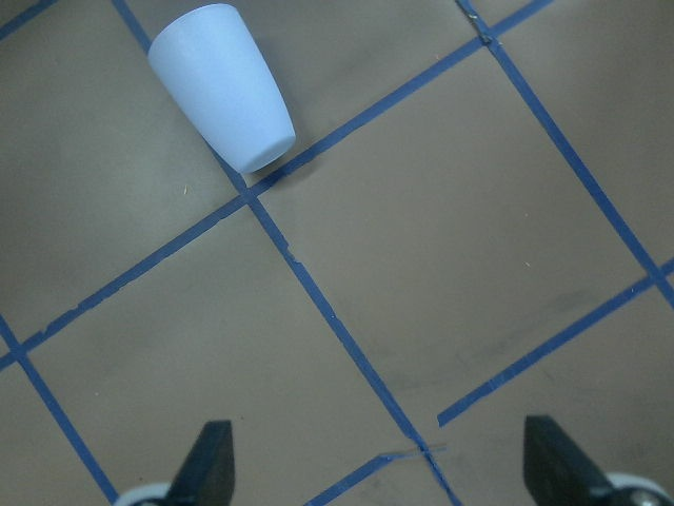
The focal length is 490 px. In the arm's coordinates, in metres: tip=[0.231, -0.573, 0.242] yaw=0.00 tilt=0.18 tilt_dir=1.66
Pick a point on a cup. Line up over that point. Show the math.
Cup: pixel (206, 58)
Where the gripper would land: (362, 347)
Offset right in the image: about -0.107 m
Offset up in the image: about 0.213 m
Image right, in the arm's axes = (cos(yaw), sin(yaw)) = (cos(0.00), sin(0.00)) = (1.000, 0.000)
Image up, in the arm's axes = (-sin(yaw), cos(yaw)) = (0.000, 1.000)
Move = offset right * image right + offset up * image up = -0.107 * (1.000, 0.000) + 0.213 * (0.000, 1.000) = (-0.107, 0.213) m
Target = tip + move = (0.231, -0.573) + (-0.107, 0.213) = (0.124, -0.360) m
Length of the move = sqrt((-0.107)^2 + 0.213^2) = 0.238 m
Lined up before moving (within 0.02 m)? 0.238 >= 0.02, so no
